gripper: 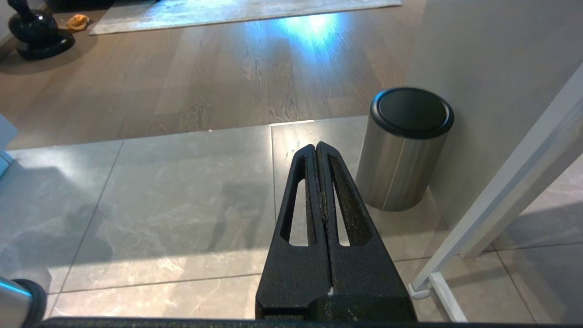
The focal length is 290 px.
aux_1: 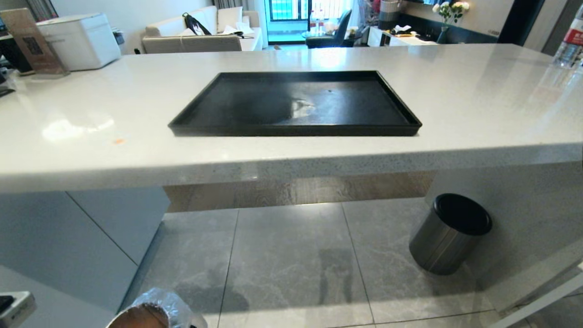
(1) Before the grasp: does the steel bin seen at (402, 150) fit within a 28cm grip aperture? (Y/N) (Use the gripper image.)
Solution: Y
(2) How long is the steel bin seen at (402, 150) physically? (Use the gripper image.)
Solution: The maximum extent of the steel bin seen at (402, 150) is roughly 35.3cm.
